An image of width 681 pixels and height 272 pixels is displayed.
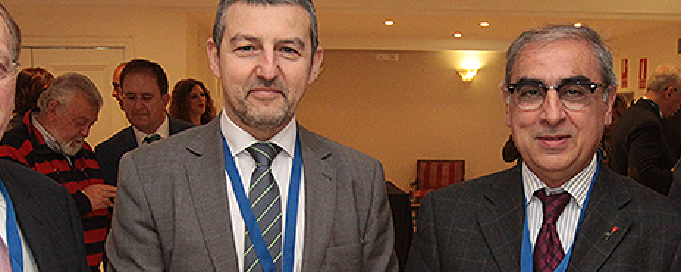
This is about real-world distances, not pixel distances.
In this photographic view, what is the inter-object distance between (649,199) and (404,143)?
43.3 feet

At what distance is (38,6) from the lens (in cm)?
818

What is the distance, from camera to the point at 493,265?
1.75 meters

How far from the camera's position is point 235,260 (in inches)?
66.0

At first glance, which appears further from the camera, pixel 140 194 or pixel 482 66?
pixel 482 66

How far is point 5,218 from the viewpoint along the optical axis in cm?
162

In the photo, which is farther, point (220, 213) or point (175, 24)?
point (175, 24)

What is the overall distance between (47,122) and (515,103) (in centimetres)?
253

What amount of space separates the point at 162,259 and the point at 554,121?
900mm

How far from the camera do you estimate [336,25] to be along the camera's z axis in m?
11.7

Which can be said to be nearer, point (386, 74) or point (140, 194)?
point (140, 194)

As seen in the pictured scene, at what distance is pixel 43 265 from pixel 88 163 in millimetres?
2338

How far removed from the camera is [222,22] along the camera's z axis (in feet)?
5.83

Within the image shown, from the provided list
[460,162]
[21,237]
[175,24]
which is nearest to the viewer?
[21,237]

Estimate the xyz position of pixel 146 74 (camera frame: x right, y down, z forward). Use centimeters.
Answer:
(-101, -32, 422)

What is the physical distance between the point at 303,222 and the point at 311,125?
13043mm

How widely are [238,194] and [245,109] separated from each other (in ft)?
0.61

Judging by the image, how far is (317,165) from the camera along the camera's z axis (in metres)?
1.80

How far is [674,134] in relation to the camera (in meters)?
5.44

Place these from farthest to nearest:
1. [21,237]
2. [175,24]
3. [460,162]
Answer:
[460,162]
[175,24]
[21,237]

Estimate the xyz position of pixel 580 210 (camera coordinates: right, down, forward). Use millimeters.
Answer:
(554, 172, 1766)

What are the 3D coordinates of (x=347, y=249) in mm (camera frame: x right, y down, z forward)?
(16, 251, 1734)

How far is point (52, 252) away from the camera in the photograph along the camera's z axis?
64.3 inches
